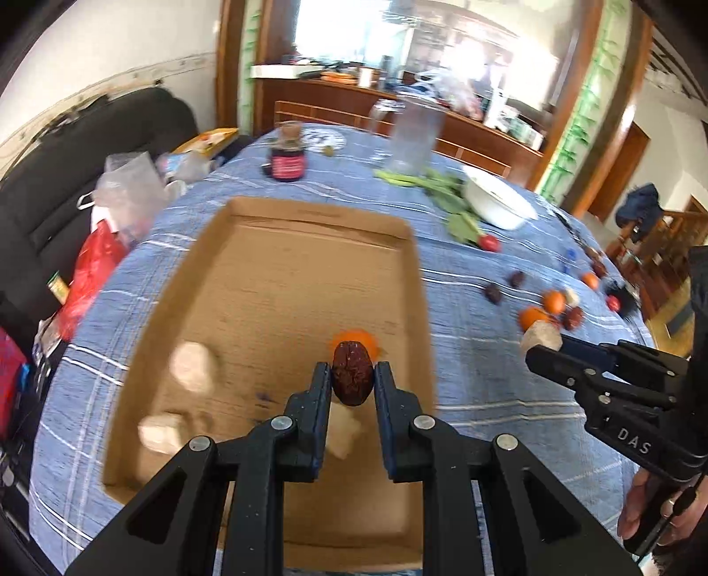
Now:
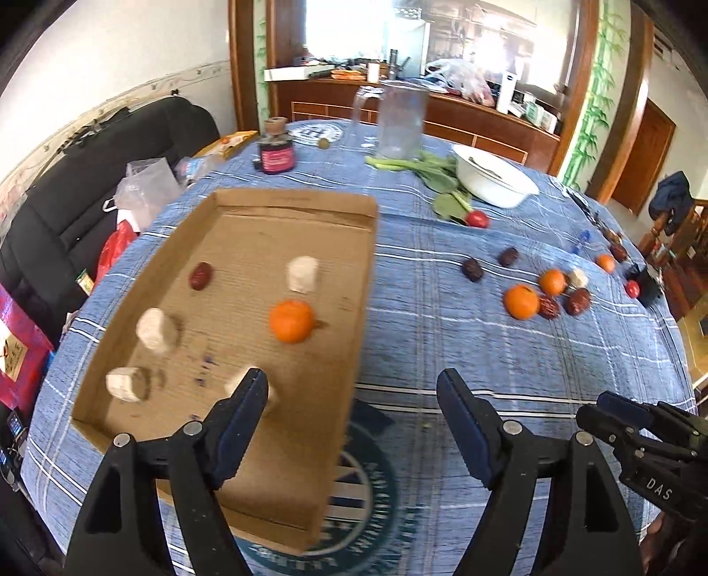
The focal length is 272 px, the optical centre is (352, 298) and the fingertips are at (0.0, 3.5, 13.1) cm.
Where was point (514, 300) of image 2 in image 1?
[530, 322]
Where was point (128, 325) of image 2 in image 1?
[151, 360]
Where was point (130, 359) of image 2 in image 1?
[156, 399]
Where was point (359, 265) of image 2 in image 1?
[401, 288]
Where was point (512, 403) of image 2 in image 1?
[535, 409]
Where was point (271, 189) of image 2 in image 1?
[296, 201]
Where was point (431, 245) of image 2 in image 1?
[454, 268]
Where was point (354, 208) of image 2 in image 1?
[386, 229]
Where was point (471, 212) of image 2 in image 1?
[483, 235]
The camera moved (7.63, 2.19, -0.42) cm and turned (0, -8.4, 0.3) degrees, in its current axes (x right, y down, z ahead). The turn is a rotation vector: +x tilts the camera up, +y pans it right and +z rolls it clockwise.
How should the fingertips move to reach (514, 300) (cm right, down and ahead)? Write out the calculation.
Match in image 1: (530, 322)
Lens distortion: too large to triangulate
Depth by eye ~ 22.2 cm
Right of the camera ~ 15.1 cm
Down from the camera ~ 0.2 cm
From the fingertips = (right, down, depth) - fingertips = (15.1, 0.2, 22.2) - (0.0, 3.5, 13.1) = (15.1, -3.3, 9.1) cm
Between the fingers? no
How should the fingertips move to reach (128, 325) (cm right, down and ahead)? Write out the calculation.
Match in image 1: (151, 360)
Lens distortion: too large to triangulate
Depth by eye ~ 18.1 cm
Right of the camera ~ -20.1 cm
Down from the camera ~ 2.5 cm
From the fingertips = (right, down, depth) - fingertips = (-20.1, 2.5, 18.1) - (0.0, 3.5, 13.1) = (-20.1, -1.0, 5.0) cm
Between the fingers? no
